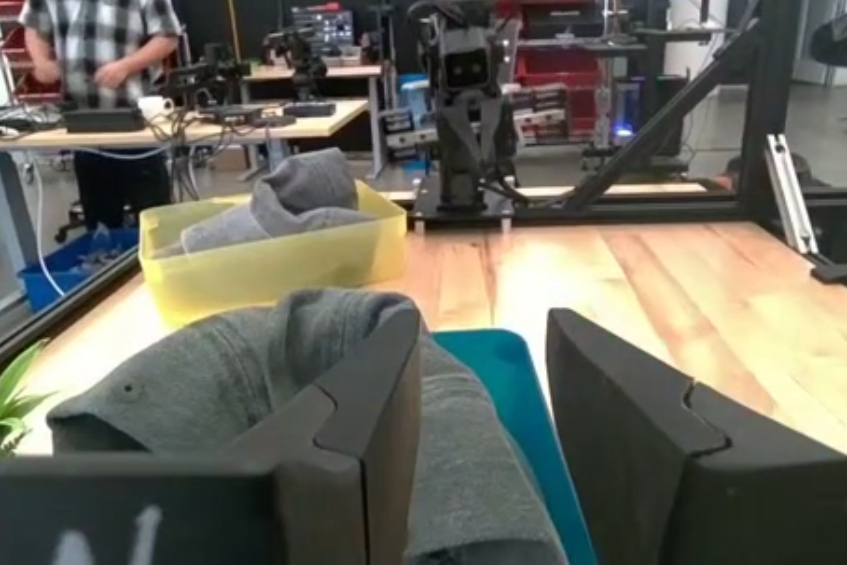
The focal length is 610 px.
Could you tell me the side and height adjustment to line the gripper up with the blue tray at column 491, row 351? 2.3 cm right, then 12.4 cm down
Please tell me the depth of the blue tray at column 491, row 351 as seen from the camera. 34.4 cm
